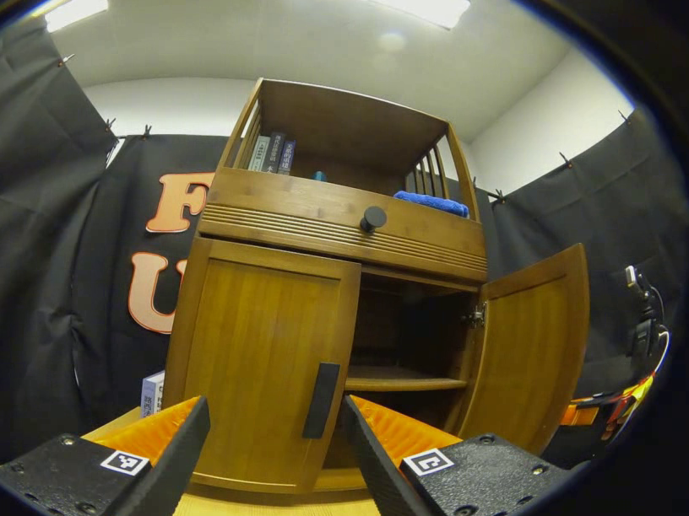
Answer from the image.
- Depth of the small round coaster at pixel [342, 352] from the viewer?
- No small round coaster visible
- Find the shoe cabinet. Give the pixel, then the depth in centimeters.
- [323, 297], 41.9 cm
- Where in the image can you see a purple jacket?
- Can't see any purple jacket
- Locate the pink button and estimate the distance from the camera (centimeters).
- No pink button visible
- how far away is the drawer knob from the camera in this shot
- 44.2 cm
